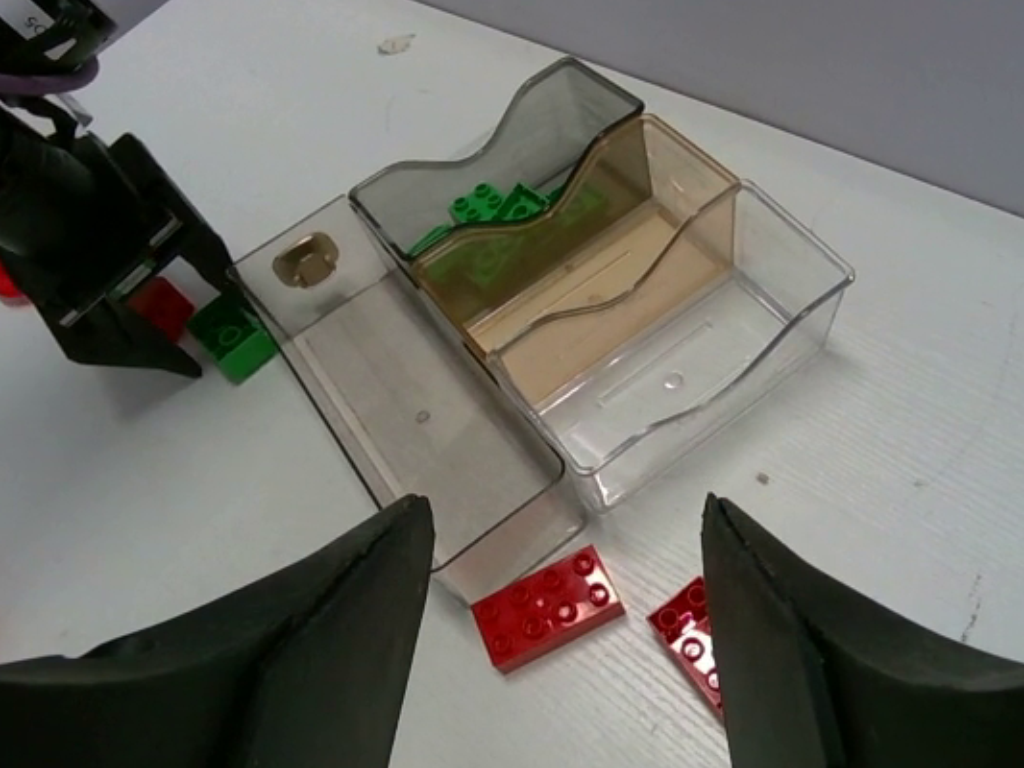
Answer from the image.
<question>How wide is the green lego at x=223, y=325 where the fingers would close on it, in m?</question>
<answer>0.03</answer>
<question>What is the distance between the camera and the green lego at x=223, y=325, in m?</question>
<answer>0.46</answer>
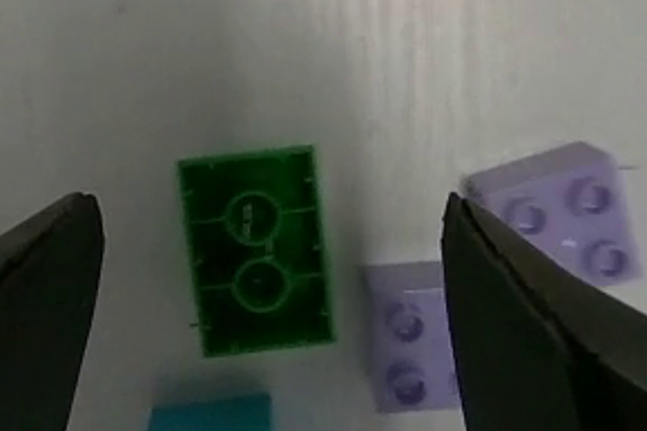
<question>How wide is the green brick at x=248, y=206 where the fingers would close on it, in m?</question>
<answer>0.03</answer>
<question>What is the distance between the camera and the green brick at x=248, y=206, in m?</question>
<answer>0.21</answer>
